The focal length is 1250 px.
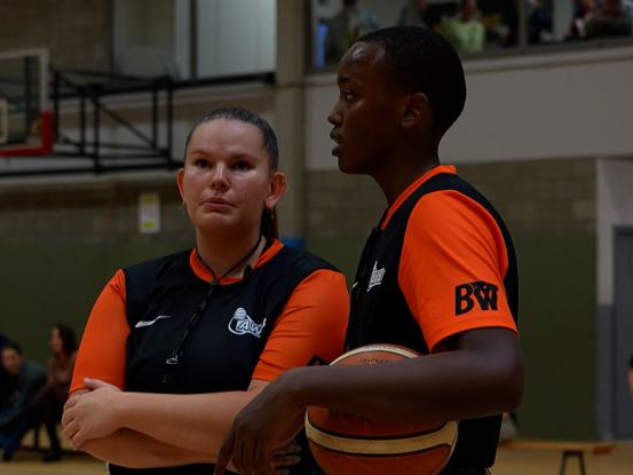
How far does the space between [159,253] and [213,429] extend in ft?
46.1

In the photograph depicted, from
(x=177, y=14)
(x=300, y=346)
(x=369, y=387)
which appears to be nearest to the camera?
(x=369, y=387)

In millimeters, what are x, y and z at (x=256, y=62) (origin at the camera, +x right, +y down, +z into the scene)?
(-781, -2297, 16372)

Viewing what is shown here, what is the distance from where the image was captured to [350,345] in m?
2.26

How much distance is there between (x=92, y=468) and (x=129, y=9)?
7553 mm

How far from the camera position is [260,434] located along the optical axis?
76.9 inches

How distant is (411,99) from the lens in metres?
2.19

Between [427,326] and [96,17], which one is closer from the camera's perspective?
[427,326]

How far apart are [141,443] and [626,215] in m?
12.0

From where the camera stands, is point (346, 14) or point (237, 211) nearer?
point (237, 211)

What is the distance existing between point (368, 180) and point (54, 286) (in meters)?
5.20

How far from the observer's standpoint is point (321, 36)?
15680mm

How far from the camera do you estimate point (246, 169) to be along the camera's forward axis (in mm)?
2906

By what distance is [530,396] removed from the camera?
14.1 metres

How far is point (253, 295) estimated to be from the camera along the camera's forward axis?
9.47ft

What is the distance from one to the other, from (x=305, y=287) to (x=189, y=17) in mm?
14650

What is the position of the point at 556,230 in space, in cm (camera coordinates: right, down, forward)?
(266, -8, 1385)

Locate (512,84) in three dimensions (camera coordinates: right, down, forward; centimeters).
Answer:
(221, -173, 1413)

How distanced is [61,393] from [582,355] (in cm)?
563

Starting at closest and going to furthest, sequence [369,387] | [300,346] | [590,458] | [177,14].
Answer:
[369,387]
[300,346]
[590,458]
[177,14]

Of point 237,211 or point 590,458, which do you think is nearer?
point 237,211

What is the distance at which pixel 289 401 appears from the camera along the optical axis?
1.94m

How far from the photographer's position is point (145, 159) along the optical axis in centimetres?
1694
